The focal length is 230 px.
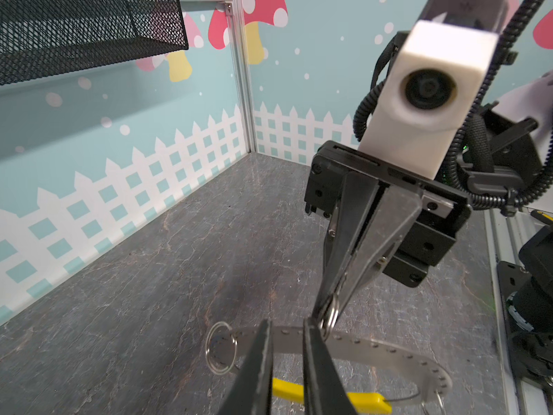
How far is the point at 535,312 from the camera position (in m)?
0.311

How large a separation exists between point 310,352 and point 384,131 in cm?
12.1

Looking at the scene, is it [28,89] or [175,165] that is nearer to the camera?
[28,89]

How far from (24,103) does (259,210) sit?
1.492 ft

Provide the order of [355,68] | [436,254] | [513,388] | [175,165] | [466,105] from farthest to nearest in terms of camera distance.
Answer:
[175,165] > [355,68] > [513,388] > [436,254] > [466,105]

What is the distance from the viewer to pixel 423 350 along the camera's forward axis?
329mm

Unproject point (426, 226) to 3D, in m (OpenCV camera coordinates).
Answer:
(0.095, 0.011, 0.143)

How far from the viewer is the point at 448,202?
0.452 ft

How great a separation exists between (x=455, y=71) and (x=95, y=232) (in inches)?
25.99

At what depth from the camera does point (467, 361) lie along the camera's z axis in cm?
31.5

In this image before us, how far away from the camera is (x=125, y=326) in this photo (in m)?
0.395

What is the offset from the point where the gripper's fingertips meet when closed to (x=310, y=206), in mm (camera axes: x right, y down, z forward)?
(26, -49, 99)

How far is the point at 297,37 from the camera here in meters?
0.612

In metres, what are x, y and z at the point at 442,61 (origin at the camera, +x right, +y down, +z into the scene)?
(0.061, -0.051, 0.082)

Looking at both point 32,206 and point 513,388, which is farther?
point 32,206

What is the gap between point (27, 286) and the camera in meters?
0.465

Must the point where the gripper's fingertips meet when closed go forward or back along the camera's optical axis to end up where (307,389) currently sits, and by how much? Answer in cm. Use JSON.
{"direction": "back", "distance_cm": 2.3}

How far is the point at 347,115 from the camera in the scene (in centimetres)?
64.5

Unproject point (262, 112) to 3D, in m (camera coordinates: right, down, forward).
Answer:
(-0.045, -0.309, 0.796)

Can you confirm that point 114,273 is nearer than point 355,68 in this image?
Yes

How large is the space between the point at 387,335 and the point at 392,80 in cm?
36.3

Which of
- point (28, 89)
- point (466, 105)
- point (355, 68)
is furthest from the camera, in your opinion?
point (355, 68)

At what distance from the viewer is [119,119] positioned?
51.2 centimetres

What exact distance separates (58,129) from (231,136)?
45.4 cm

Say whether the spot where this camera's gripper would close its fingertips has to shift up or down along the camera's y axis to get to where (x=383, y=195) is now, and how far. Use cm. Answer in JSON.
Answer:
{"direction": "up", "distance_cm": 5.4}

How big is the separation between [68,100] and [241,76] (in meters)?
0.458

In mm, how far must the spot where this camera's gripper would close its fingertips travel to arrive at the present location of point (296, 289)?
338
